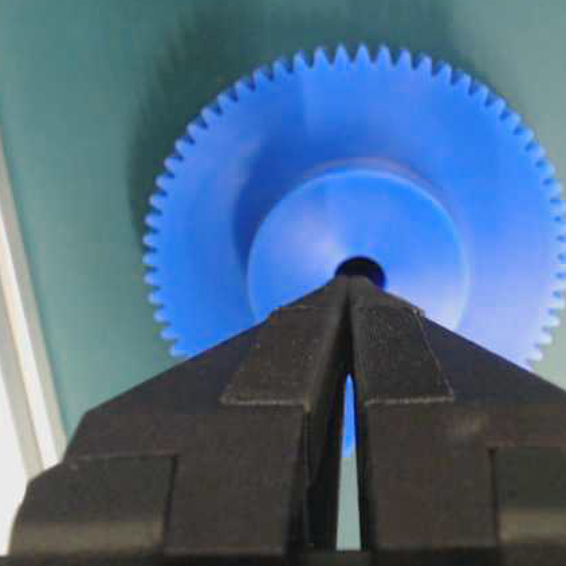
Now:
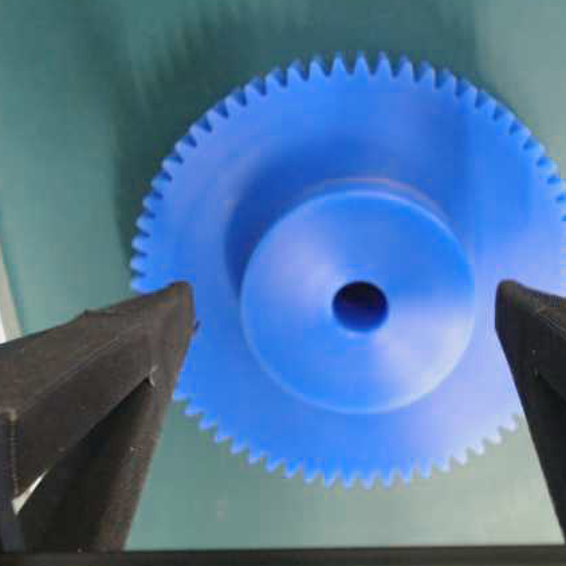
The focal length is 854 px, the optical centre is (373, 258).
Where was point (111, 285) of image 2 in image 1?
[125, 261]
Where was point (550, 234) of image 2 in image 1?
[537, 214]
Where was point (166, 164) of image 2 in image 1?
[179, 144]
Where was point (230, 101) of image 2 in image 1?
[240, 86]
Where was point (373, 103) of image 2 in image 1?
[374, 91]
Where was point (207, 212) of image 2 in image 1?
[217, 193]
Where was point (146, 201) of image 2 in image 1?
[159, 180]
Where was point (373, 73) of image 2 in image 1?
[373, 61]
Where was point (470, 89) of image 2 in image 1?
[463, 77]
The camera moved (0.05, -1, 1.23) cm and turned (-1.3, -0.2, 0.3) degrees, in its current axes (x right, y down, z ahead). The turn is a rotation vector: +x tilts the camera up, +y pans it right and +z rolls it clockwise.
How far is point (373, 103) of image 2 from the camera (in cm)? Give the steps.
In image 1: (374, 91)
Lens distortion: small
Without the rotation = (374, 91) rotated by (1.3, 0.2, -0.3) degrees = (376, 71)
Disparity in y = 71 - 103 = -32 px
Pixels from centre = 71 - 258 = -187 px
Depth = (focal length * move down - pixels from centre * move ahead) / disparity = (854 * (-1) - (-187) * 1.23) / (-32) = (-854 - (-230.01)) / (-32) = -623.99 / (-32) = 19.5 cm
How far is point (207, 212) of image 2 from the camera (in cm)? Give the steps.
In image 1: (217, 193)
Lens distortion: small
Without the rotation = (217, 193) rotated by (1.3, 0.2, -0.3) degrees = (219, 174)
Disparity in y = 174 - 212 = -38 px
Pixels from centre = 174 - 258 = -84 px
Depth = (focal length * move down - pixels from centre * move ahead) / disparity = (854 * (-1) - (-84) * 1.23) / (-38) = (-854 - (-103.32)) / (-38) = -750.68 / (-38) = 19.8 cm
